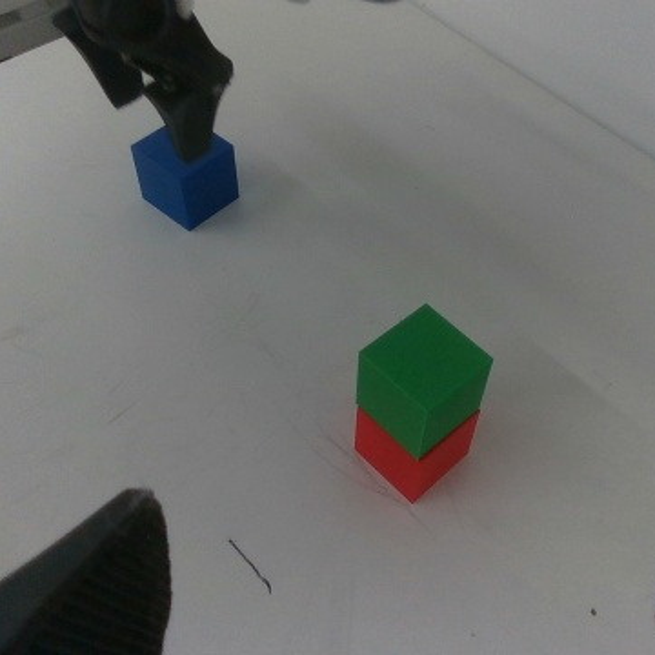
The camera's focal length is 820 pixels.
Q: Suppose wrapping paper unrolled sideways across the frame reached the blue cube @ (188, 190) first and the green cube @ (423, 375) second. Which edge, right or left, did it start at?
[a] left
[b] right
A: [a]
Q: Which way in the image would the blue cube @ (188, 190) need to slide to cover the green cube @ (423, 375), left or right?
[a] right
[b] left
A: [a]
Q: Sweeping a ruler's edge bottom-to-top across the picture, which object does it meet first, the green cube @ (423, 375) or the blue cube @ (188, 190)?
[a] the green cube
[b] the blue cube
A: [a]
